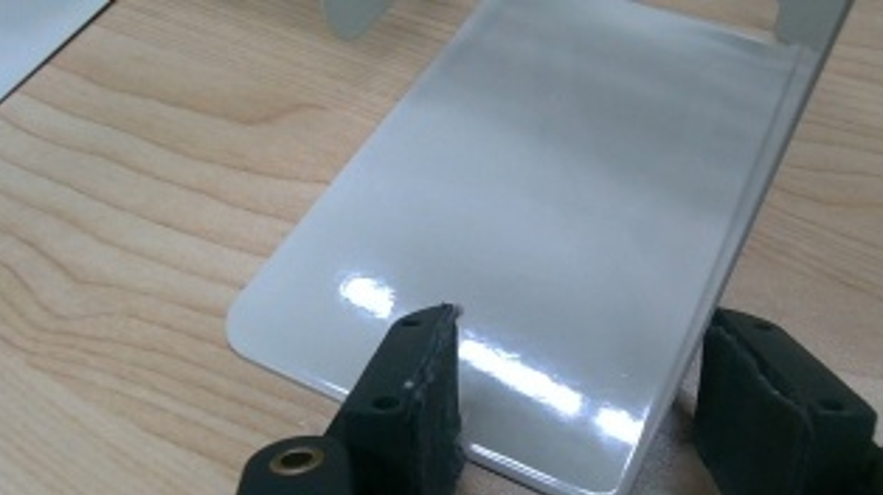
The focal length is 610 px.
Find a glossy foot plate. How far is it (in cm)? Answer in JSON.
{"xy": [541, 201], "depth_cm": 13.6}
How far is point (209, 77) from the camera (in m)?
0.161
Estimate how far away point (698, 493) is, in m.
0.104
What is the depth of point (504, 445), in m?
0.108
